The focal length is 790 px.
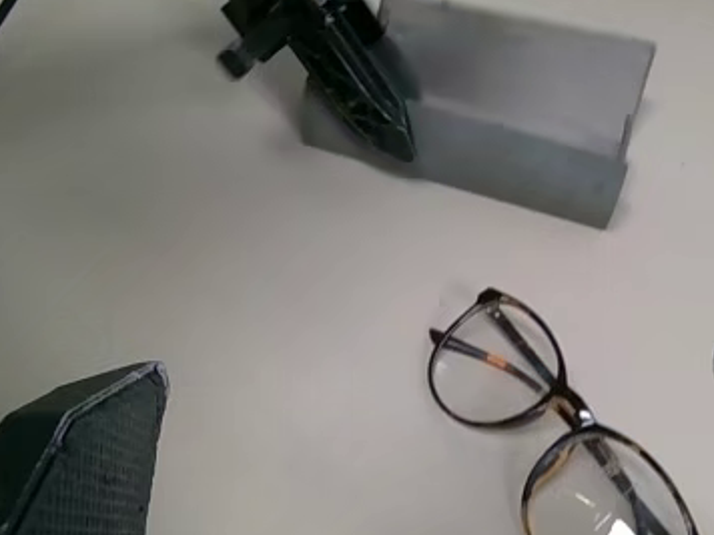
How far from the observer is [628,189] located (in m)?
0.390

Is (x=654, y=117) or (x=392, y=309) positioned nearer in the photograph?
(x=392, y=309)

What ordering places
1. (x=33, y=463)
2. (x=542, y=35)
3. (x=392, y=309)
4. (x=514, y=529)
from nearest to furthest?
1. (x=33, y=463)
2. (x=514, y=529)
3. (x=392, y=309)
4. (x=542, y=35)

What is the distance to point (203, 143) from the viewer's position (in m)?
0.391

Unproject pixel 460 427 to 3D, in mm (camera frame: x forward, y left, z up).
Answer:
(275, -37, -57)

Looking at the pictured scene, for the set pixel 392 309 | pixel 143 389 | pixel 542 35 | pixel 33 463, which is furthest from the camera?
pixel 542 35

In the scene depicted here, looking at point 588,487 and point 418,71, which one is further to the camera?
point 418,71

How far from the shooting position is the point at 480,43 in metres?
0.435

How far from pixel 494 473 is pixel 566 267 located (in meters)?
0.116

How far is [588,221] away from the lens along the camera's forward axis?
36.5 cm

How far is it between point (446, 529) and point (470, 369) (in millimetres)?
69

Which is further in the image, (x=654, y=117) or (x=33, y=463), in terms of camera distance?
(x=654, y=117)

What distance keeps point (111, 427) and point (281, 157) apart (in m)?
0.315

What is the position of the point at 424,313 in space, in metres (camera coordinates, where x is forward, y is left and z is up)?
(0.316, -0.027, -0.019)

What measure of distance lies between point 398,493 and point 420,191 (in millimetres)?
165

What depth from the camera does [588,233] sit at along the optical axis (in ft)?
1.187

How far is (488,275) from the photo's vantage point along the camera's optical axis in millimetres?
336

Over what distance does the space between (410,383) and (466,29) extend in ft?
0.746

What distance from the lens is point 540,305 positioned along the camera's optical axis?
1.065ft

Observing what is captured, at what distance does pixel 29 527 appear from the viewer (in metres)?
0.062

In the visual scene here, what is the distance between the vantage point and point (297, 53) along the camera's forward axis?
35.2 cm

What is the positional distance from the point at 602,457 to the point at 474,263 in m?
0.105

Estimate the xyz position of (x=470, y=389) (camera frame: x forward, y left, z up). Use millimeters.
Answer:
(288, -42, -45)
